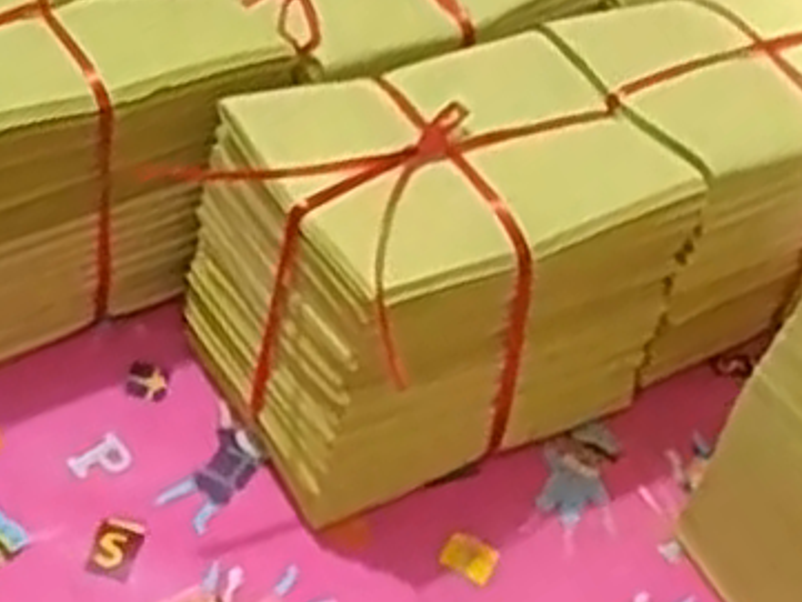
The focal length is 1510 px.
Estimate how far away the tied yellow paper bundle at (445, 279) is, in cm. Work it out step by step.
Edges: (202, 360), (694, 165)
Actual size: about 22.2 cm
Size in pixels = sqrt((694 - 202)^2 + (360 - 165)^2) = 529 px
Distance = focal length * actual size / size in pixels = 1510 * 22.2 / 529 = 63.4 cm
